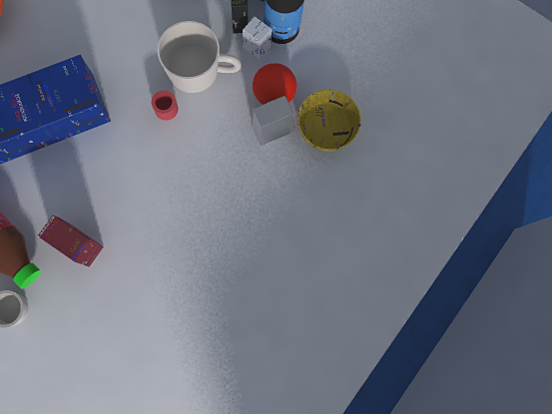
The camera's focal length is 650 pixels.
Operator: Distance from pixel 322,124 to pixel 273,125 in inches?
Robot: 3.8 inches
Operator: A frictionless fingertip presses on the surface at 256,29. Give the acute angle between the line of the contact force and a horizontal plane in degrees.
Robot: 90 deg
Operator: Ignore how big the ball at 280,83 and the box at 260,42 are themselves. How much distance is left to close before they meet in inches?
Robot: 0.9 inches
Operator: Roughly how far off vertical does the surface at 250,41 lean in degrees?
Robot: 1 deg
